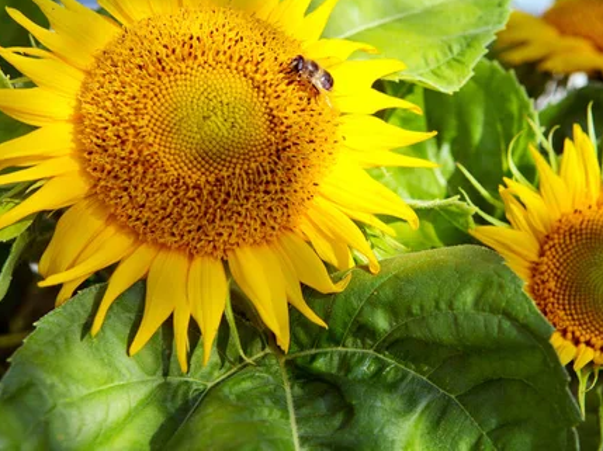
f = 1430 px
Operator: will need to grip the sunflower center disc @ (204,129), how wide is it
No need to be exact.
Robot: 78 millimetres
Operator: Estimate the yellow petal @ (207,298)'s real width, not how big it looks in the image. No need to be exact.
Robot: 12 millimetres
Operator: The sunflower center disc @ (204,129) is how far from the camera? No need to be exact.
Robot: 433 millimetres
